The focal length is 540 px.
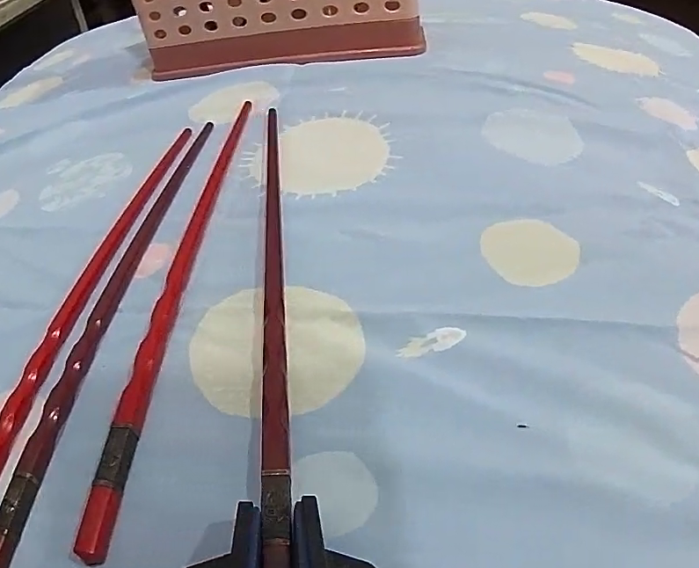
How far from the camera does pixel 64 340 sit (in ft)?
0.566

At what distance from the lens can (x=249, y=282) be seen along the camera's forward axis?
0.185 meters

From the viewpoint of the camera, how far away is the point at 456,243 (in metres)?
0.191

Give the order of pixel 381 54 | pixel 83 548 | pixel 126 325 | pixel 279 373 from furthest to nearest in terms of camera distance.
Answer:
pixel 381 54
pixel 126 325
pixel 279 373
pixel 83 548

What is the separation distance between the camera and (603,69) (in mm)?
310

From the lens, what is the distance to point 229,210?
0.218m

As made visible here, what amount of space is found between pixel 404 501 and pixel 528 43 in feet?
1.088

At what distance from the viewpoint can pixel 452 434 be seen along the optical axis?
0.137m

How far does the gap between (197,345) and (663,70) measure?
36.1 cm

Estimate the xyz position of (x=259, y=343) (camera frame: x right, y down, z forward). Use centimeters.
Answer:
(-2.7, 1.8, 16.5)

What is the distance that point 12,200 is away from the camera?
0.839 ft

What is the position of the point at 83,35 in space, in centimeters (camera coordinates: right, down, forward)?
(-28.5, -29.8, 52.2)

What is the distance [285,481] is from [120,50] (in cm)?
44.4

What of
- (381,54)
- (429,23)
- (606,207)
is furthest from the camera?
(429,23)

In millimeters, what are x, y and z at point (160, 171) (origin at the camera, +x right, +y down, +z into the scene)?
(-88, -56, 246)

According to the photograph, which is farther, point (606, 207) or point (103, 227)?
point (103, 227)

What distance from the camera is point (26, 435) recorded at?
0.145 metres

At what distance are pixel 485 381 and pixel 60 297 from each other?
0.158 metres

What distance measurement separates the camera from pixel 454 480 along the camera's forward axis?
0.128 metres

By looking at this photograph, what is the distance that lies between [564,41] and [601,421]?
31.6cm

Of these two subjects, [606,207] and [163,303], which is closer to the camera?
[163,303]

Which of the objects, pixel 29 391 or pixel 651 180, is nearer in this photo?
pixel 29 391
